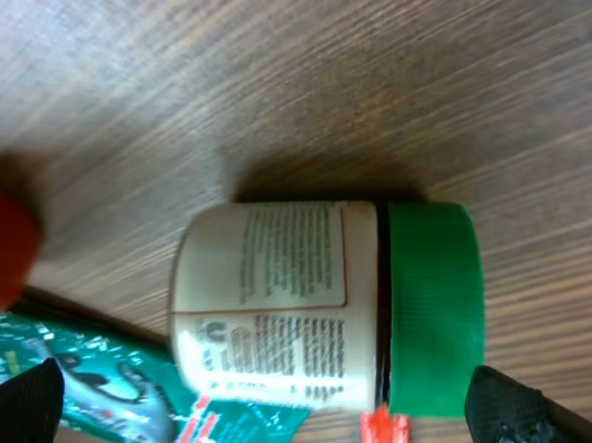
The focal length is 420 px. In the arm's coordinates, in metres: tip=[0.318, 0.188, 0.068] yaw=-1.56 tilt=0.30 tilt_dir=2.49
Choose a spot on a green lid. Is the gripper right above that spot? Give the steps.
Green lid: pixel (437, 349)
Spot straight below the gripper: (284, 294)
Error right in the picture ≈ 0.043 m
Error up in the picture ≈ -0.009 m
Picture right, in the arm's axes = (cos(yaw), sin(yaw)) = (cos(-1.56), sin(-1.56)) = (0.011, -1.000)
Picture up, in the arm's axes = (-sin(yaw), cos(yaw)) = (1.000, 0.011)
Move = error right × picture right + error up × picture up = 0.043 × (0.011, -1.000) + (-0.009) × (1.000, 0.011) = (-0.009, -0.043) m
Target = tip + move = (0.318, 0.188) + (-0.009, -0.043) = (0.309, 0.145) m
Length of the move = √((-0.009)² + (-0.043)²) = 0.044 m
Lined up (within 0.02 m)? 0.044 ≥ 0.02, so no
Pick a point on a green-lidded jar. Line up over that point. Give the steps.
Green-lidded jar: pixel (327, 292)
Spot straight below the gripper: (284, 294)
Error right in the picture ≈ 0.012 m
Error up in the picture ≈ 0.001 m
Picture right, in the arm's axes = (cos(yaw), sin(yaw)) = (cos(-1.56), sin(-1.56)) = (0.011, -1.000)
Picture up, in the arm's axes = (-sin(yaw), cos(yaw)) = (1.000, 0.011)
Move = error right × picture right + error up × picture up = 0.012 × (0.011, -1.000) + 0.001 × (1.000, 0.011) = (0.001, -0.012) m
Target = tip + move = (0.318, 0.188) + (0.001, -0.012) = (0.319, 0.176) m
Length of the move = √(0.001² + (-0.012)²) = 0.012 m
Lined up before the move (within 0.02 m)? 0.012 < 0.02, so yes
